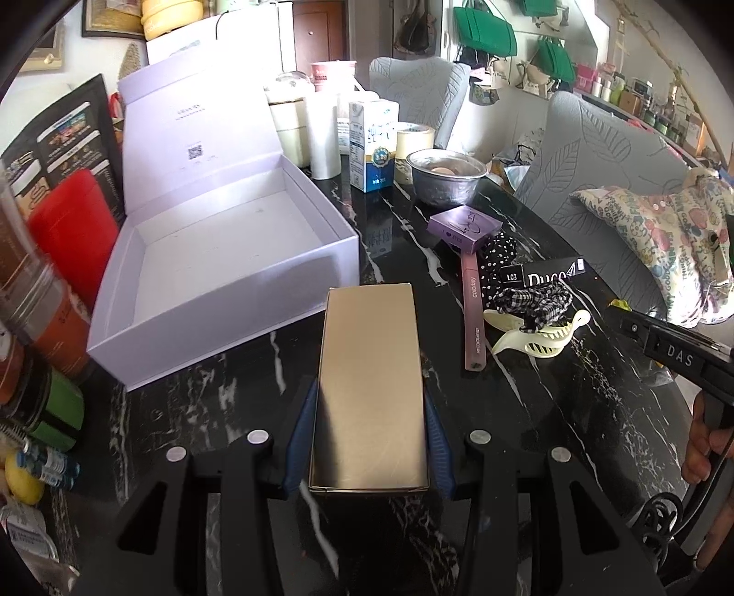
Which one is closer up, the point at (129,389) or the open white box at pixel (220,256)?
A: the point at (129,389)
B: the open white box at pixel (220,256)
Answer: A
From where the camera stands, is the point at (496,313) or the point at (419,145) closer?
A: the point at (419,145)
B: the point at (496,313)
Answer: B
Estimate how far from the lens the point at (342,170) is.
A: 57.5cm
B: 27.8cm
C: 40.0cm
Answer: C
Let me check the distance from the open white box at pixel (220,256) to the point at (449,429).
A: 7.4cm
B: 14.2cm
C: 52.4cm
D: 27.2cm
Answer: D
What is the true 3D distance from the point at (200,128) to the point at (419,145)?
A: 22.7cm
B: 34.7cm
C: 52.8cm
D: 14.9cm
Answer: B
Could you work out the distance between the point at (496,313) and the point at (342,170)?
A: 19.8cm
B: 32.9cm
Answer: B
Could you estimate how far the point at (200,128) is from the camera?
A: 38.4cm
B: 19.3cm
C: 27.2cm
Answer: C
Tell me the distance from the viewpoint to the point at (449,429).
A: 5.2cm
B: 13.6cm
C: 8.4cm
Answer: C
